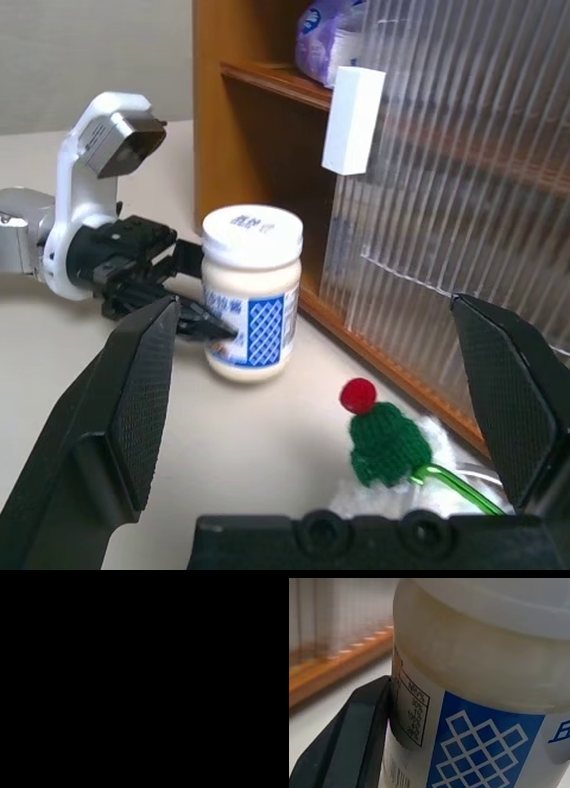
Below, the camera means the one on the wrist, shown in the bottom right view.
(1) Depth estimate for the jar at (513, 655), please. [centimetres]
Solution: 7 centimetres
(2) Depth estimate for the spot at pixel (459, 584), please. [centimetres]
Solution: 7 centimetres
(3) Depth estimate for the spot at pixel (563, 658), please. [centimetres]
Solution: 7 centimetres
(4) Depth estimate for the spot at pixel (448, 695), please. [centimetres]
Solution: 8 centimetres
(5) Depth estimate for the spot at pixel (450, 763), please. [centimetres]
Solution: 9 centimetres
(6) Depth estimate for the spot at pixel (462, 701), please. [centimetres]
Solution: 8 centimetres
